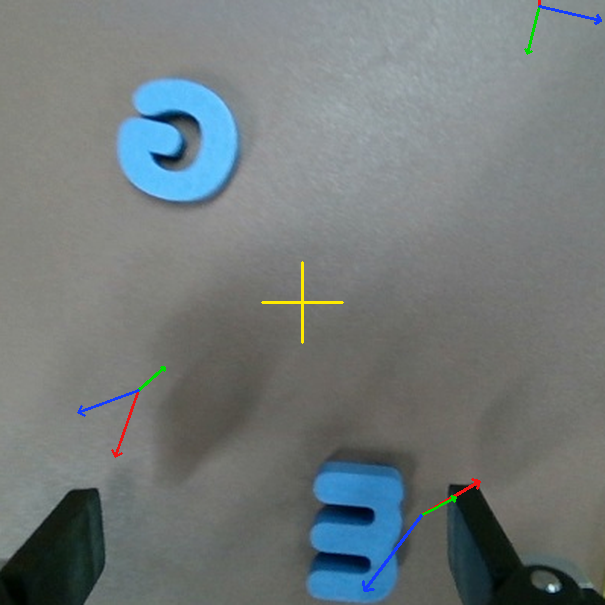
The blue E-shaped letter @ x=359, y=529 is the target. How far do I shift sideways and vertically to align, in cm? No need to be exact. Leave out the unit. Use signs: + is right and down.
[+2, +1]
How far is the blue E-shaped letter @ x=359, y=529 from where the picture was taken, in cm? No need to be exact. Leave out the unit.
16
